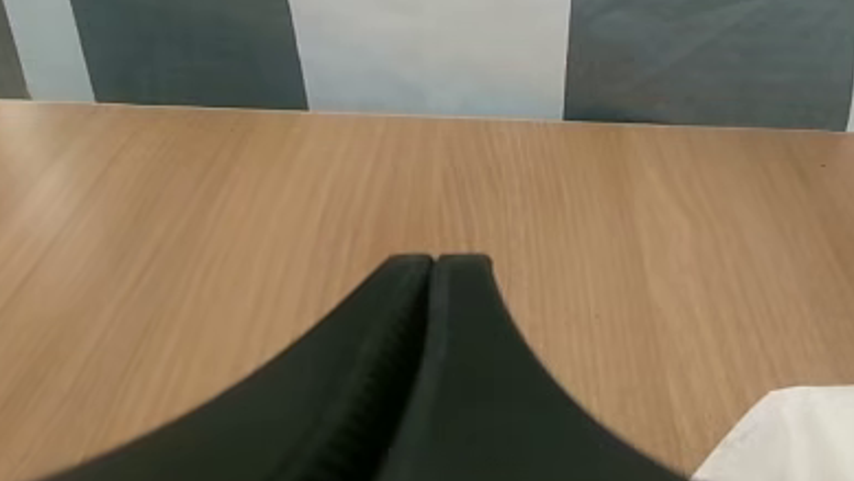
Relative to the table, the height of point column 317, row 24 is 4.1 centimetres.
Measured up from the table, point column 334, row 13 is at 4.7 centimetres.
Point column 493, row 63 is 2.7 centimetres above the table.
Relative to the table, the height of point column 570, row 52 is 3.6 centimetres.
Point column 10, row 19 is 2.7 centimetres above the table.
